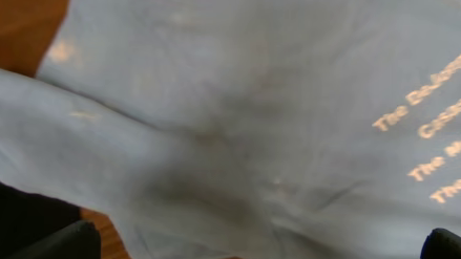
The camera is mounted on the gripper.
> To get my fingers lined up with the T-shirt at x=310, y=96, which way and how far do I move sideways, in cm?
Right 3.0 centimeters
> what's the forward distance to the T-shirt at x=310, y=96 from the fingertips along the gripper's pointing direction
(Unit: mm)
~133 millimeters
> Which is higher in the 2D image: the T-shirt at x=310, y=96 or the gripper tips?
The T-shirt at x=310, y=96
